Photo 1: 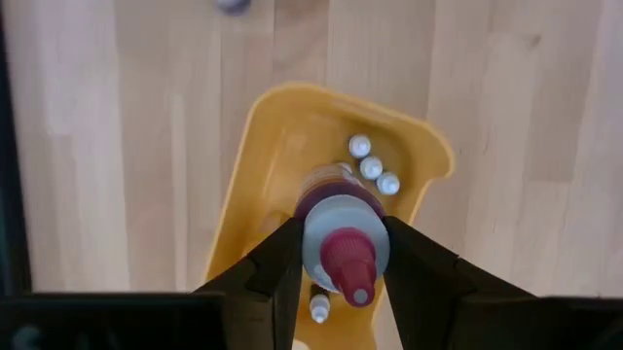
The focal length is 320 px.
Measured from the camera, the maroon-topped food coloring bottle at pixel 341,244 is nine centimetres away.
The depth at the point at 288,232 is nine centimetres.
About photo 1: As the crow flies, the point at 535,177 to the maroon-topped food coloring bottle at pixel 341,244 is twenty-nine centimetres.
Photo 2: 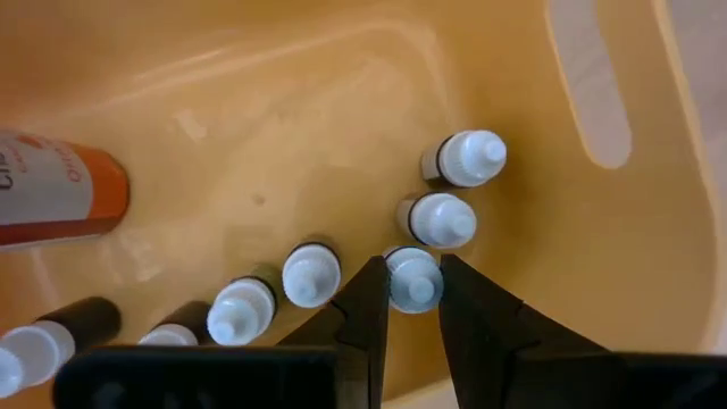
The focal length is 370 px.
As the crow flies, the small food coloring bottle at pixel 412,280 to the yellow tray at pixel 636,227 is six centimetres.
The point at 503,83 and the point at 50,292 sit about seventeen centimetres from each other.
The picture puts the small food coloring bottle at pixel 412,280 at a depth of nine centimetres.
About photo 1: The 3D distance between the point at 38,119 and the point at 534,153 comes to forty-seven centimetres.
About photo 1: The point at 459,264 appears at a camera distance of seven centimetres.
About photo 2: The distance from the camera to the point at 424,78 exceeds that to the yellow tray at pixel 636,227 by six centimetres.
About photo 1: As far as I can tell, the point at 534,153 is twenty-nine centimetres from the camera.
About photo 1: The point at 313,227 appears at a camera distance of nine centimetres.
